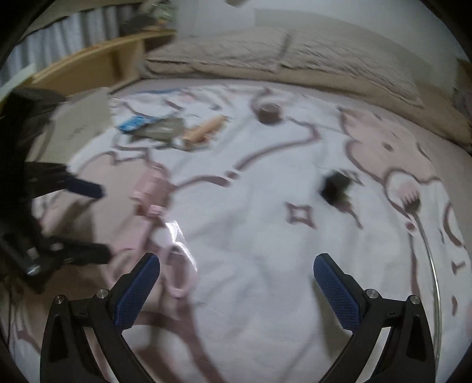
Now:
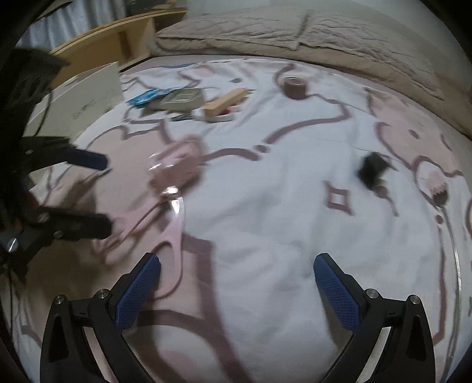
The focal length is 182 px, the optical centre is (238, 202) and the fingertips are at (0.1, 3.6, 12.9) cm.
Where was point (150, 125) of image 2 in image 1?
[136, 153]
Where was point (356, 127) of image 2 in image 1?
[325, 147]
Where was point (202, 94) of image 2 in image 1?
[183, 123]
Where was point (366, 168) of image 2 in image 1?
[328, 187]
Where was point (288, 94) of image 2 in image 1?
[262, 120]
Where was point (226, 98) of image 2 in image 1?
[204, 126]
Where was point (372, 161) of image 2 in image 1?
[334, 181]
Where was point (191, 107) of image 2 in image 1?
[173, 136]
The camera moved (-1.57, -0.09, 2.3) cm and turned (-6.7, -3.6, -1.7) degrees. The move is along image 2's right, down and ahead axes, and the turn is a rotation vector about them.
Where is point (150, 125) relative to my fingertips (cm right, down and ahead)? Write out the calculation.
Match in image 1: (136, 153)
Lens distortion: too large to triangulate
Depth ≈ 22.9 cm
Right of the camera ≈ -13.0 cm
Down from the camera ≈ -11.3 cm
Offset = (right, down, depth) - fingertips = (-13.0, -11.3, 22.9) - (0.1, 3.6, 12.9) = (-13.1, -14.9, 10.0) cm
Between the fingers? no
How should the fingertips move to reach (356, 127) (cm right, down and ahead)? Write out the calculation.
Match in image 1: (325, 147)
Lens distortion: too large to triangulate
Depth ≈ 19.3 cm
Right of the camera ≈ 16.1 cm
Down from the camera ≈ -10.2 cm
Offset = (right, down, depth) - fingertips = (16.1, -10.2, 19.3) - (0.1, 3.6, 12.9) = (16.0, -13.8, 6.4) cm
Between the fingers? no
